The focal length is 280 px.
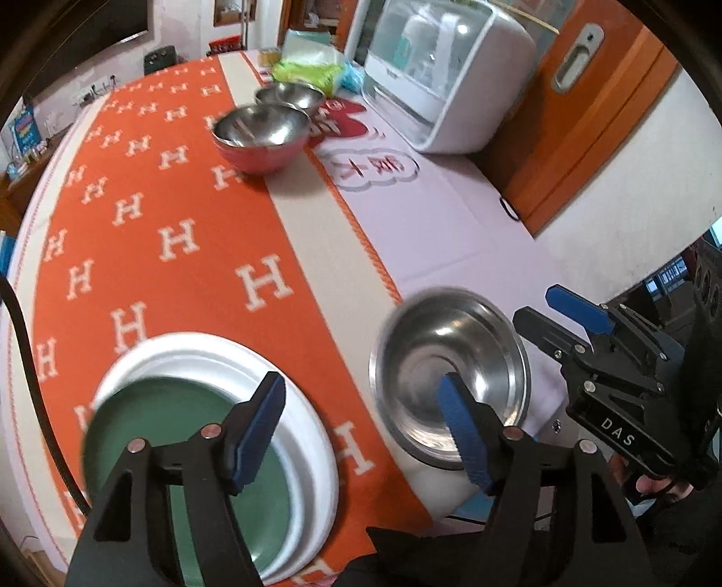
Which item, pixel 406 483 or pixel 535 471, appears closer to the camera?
pixel 535 471

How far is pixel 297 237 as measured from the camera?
0.282 m

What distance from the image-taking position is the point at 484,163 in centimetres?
43.2

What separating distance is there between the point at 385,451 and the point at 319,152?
1.236 feet

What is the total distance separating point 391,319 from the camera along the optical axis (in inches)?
8.12

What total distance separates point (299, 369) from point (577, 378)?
20.3 cm

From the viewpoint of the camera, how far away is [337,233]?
11.63 inches

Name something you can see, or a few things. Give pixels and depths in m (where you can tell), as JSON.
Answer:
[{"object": "pink-sided steel bowl", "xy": [262, 136], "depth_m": 0.293}, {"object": "shallow steel dish", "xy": [447, 357], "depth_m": 0.255}, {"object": "white plate", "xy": [212, 361], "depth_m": 0.199}, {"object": "white countertop appliance", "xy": [442, 77], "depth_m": 0.280}, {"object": "green plate", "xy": [149, 434], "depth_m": 0.149}, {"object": "orange door", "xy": [587, 113]}]

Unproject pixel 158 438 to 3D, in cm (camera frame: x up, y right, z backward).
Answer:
(-9.9, -15.2, -15.0)

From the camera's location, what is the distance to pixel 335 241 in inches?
11.42

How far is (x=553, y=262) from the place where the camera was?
374mm

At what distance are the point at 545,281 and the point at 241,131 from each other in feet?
1.537

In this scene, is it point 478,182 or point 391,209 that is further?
point 478,182

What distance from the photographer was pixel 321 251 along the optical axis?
281 mm

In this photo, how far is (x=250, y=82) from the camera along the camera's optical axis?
0.427 metres

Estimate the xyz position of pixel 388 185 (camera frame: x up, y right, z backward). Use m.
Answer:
(0.162, 0.038, -0.349)

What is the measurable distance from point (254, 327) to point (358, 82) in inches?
20.54

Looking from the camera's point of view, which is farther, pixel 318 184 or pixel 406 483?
pixel 318 184
